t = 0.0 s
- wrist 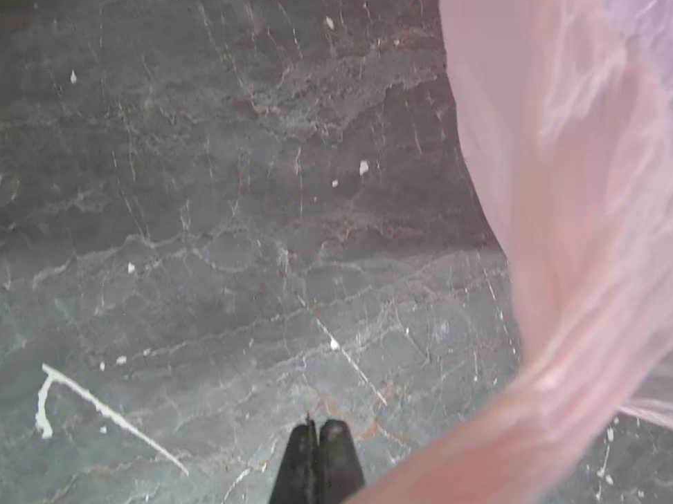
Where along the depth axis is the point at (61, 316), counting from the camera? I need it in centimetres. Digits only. 18.5
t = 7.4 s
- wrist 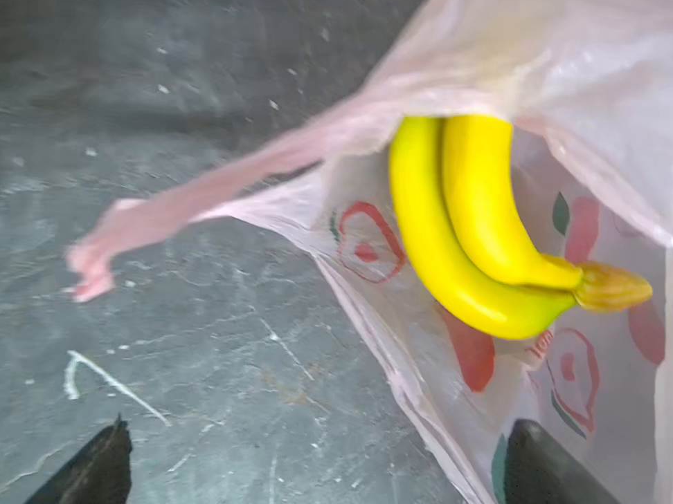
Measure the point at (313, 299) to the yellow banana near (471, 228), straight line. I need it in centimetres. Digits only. 11.2
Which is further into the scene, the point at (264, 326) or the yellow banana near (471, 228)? point at (264, 326)
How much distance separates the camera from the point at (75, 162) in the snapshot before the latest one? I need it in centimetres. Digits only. 18.5
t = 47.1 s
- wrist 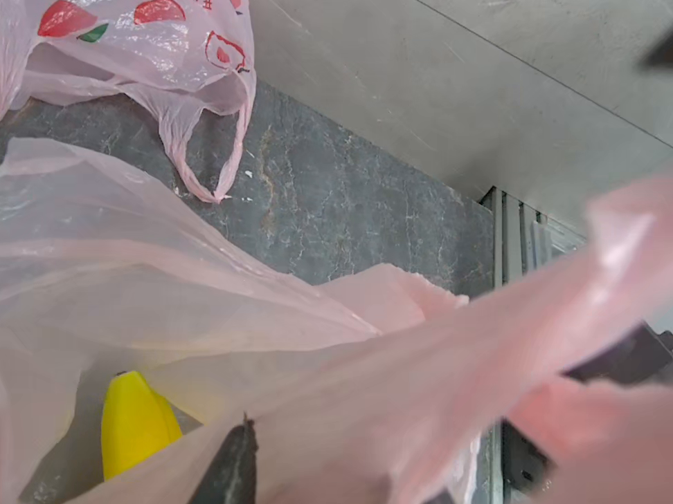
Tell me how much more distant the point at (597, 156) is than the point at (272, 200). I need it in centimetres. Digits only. 14.7
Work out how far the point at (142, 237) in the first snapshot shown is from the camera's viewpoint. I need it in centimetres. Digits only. 19.3
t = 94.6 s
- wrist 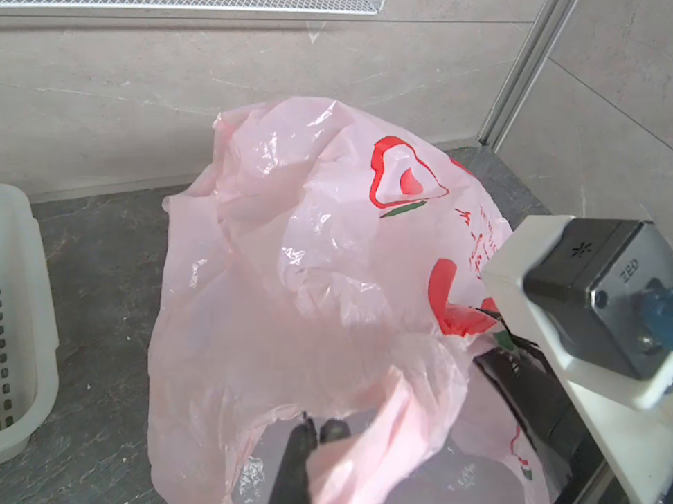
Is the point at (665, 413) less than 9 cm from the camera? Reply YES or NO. NO
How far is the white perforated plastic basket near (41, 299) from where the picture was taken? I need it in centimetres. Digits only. 40.6
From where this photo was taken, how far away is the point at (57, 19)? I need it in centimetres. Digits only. 48.2
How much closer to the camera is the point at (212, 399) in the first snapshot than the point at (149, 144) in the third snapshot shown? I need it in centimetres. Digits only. 28.5
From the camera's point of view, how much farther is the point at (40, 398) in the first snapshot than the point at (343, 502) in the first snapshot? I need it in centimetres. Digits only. 10.6
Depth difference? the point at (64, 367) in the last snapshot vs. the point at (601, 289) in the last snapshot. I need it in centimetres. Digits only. 35.2
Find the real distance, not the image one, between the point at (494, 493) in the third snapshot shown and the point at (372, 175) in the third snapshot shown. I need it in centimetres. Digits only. 35.9
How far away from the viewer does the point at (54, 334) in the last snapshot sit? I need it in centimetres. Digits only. 39.1
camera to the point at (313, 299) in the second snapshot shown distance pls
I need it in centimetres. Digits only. 31.1
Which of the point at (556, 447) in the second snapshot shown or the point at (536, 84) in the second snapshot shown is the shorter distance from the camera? point at (556, 447) in the second snapshot shown
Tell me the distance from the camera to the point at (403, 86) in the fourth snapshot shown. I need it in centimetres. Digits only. 76.5
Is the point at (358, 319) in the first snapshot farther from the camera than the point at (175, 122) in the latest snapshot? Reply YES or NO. NO
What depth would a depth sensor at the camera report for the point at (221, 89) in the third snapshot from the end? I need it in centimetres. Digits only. 29.7
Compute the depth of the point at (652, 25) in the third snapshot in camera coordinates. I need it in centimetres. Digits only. 53.9
